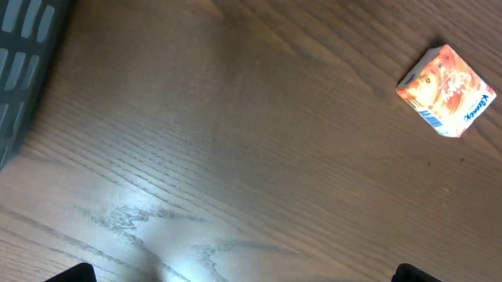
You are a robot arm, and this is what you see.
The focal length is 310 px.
To grasp the orange box @ (x=443, y=89), the gripper must open about 2.9 inches.
